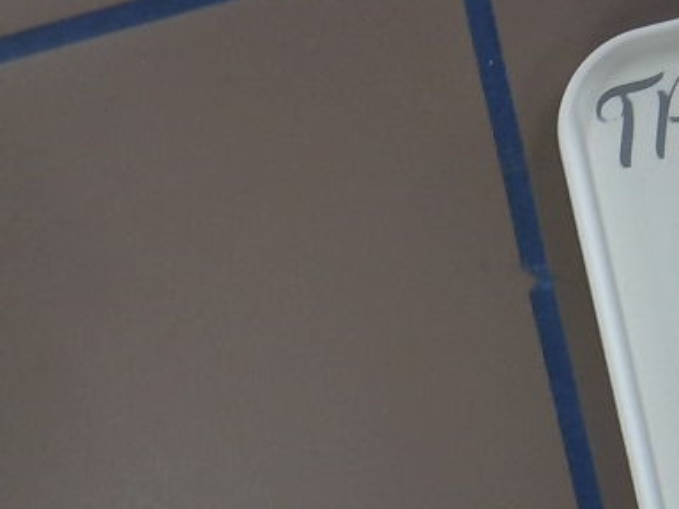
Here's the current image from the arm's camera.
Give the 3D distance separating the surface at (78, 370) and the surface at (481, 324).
About 16.5 centimeters apart.
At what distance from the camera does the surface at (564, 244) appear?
The surface at (564, 244) sits about 31.3 centimeters away.
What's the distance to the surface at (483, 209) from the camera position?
Maybe 31.6 centimeters.
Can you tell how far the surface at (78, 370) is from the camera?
Maybe 34.5 centimeters.
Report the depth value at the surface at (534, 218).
Around 31.4 centimeters.
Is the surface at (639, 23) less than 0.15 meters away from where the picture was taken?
nope
